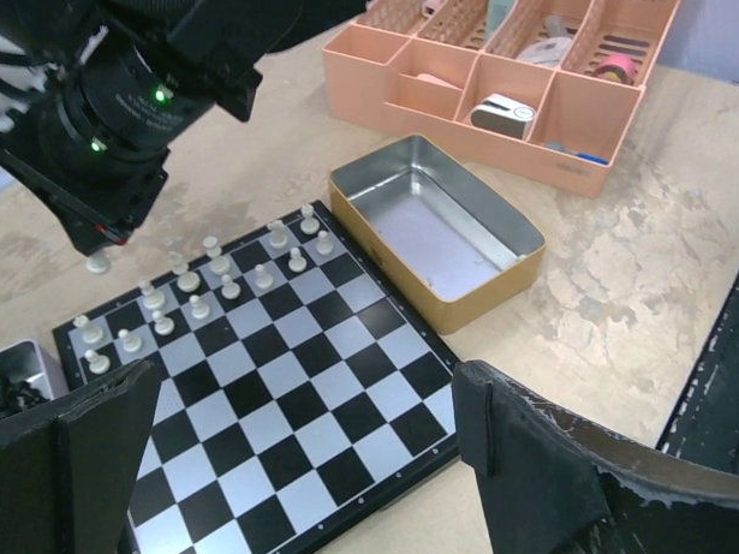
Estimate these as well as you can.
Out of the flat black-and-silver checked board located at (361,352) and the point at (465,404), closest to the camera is the point at (465,404).
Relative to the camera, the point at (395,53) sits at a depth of 0.560 m.
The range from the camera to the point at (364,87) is 0.581 m.
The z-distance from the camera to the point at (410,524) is 0.355 m.
